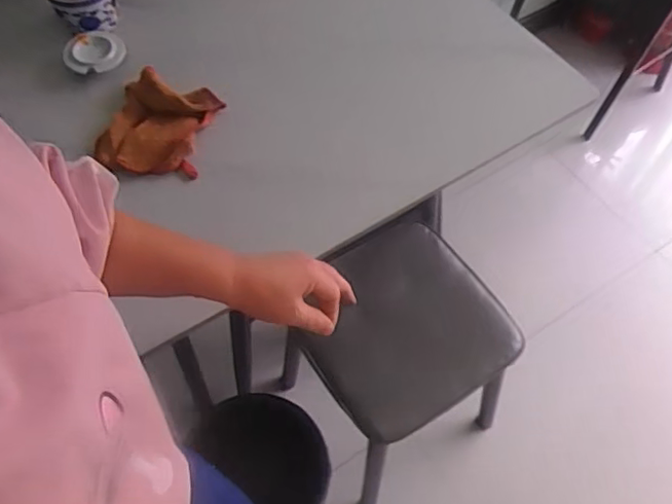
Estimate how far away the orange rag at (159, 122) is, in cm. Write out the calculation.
Edges: (153, 67), (111, 170)
Real size ≈ 14.2 cm
Size in the image = √((153 − 111)² + (170 − 67)²) = 111 px
Focal length ≈ 610 px
Depth = focal length × real size ÷ size in the image = 610 × 14.2 ÷ 111 = 78.0 cm
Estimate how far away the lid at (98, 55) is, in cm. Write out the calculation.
Edges: (62, 55), (126, 49)
Real size ≈ 9.0 cm
Size in the image = √((126 − 62)² + (55 − 49)²) = 64 px
Depth = focal length × real size ÷ size in the image = 610 × 9.0 ÷ 64 = 85.8 cm
